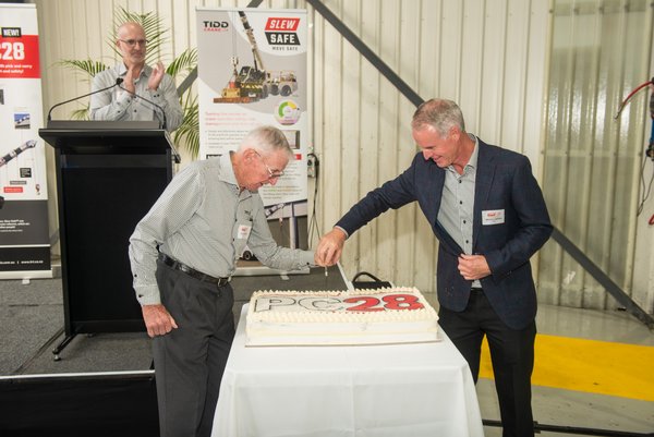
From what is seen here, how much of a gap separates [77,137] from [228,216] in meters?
1.15

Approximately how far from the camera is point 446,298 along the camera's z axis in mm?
2256

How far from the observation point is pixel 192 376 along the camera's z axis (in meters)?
1.99

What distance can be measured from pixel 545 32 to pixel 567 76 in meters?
0.50

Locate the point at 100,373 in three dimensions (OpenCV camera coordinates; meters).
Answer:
(-1.05, 0.72, 2.54)

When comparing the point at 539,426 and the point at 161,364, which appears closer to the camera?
the point at 161,364

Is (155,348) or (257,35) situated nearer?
(155,348)

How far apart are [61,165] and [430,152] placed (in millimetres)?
1863

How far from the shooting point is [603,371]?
3.63 m

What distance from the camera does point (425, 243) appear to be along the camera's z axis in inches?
218

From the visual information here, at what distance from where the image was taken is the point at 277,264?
2.22 m

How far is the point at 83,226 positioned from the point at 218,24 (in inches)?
91.5

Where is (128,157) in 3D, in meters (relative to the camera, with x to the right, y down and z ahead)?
(-1.02, -0.31, 2.81)

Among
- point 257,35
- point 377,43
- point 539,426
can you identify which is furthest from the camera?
point 377,43

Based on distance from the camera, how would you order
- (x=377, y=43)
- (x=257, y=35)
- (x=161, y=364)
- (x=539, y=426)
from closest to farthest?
(x=161, y=364), (x=539, y=426), (x=257, y=35), (x=377, y=43)

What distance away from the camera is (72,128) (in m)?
2.49

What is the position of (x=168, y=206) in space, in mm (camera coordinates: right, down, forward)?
(-529, -40, 1828)

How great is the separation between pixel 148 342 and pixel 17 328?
2.97ft

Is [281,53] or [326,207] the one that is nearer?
[281,53]

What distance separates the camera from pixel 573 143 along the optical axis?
494cm

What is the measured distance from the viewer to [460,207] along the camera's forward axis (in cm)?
215

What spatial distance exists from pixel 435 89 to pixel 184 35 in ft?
8.19

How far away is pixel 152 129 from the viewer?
250 centimetres
